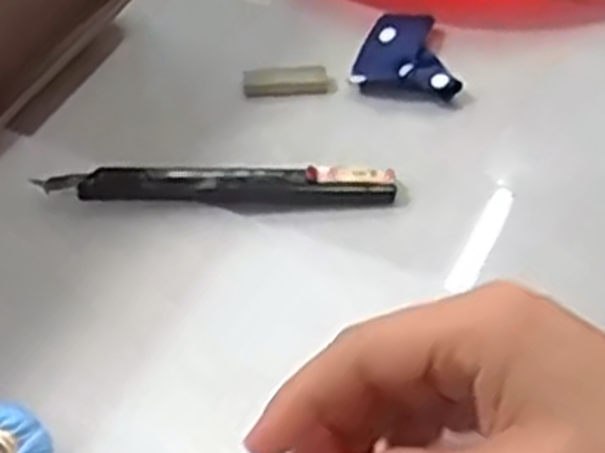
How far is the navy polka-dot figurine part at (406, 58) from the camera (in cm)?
46.8
